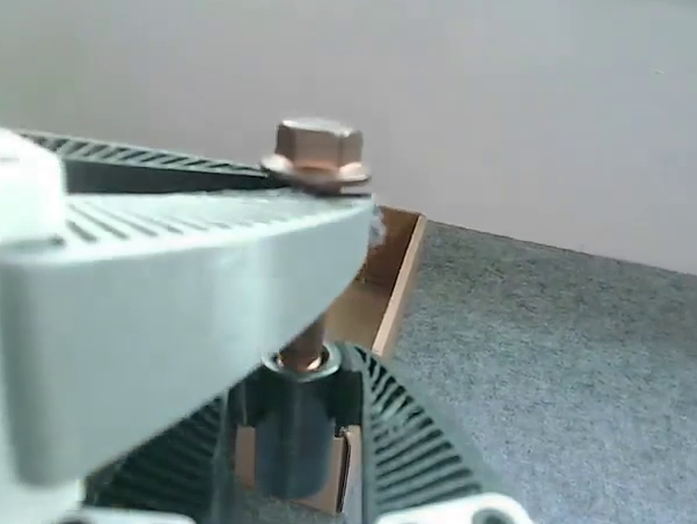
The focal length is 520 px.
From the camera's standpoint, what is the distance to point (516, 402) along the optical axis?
318 millimetres

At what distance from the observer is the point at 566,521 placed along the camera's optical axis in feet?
0.864

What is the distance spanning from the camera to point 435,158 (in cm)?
44.1

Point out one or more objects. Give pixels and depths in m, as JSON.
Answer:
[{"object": "sleeve", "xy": [292, 437], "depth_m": 0.114}]

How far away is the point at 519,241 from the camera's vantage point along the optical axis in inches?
17.97

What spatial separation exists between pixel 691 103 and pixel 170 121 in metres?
0.430

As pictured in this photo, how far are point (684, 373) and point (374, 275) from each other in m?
0.222

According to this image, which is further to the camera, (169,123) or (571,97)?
(169,123)

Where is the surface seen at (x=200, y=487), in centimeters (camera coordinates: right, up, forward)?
(-2.3, -3.5, 8.3)

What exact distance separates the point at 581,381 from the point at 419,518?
0.299 m

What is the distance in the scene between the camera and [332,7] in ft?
1.292

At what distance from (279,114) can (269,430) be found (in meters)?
0.384

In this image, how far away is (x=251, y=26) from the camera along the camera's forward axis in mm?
421

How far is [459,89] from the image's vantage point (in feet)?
1.321

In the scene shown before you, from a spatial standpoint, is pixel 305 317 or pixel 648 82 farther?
pixel 648 82

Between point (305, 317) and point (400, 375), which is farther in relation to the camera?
point (400, 375)

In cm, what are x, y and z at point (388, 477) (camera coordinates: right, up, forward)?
(0.7, -3.5, 8.5)

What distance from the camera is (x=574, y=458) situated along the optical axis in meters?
0.291
